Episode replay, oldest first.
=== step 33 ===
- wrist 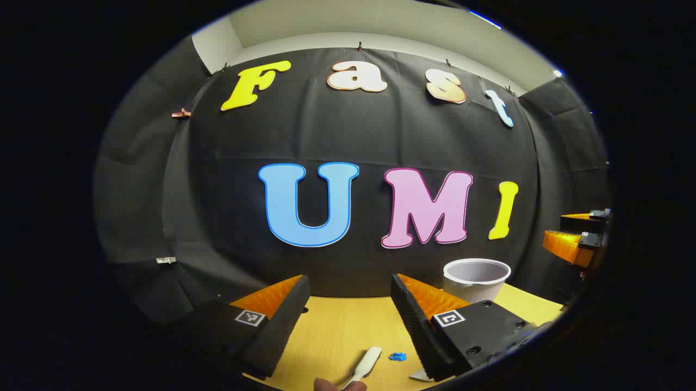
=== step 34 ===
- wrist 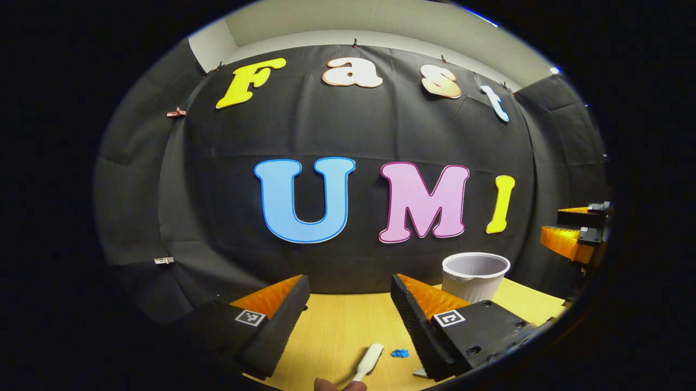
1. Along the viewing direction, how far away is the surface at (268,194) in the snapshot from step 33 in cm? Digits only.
49.8
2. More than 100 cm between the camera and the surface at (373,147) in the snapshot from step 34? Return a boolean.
False
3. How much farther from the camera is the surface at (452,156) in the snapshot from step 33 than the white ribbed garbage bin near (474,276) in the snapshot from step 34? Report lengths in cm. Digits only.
19.7
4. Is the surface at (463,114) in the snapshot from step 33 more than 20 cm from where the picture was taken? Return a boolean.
True
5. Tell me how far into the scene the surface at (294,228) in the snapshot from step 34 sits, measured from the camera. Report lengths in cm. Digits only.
50.8
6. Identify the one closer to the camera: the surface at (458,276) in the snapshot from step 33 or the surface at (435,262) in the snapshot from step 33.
surface at (458,276) in the snapshot from step 33
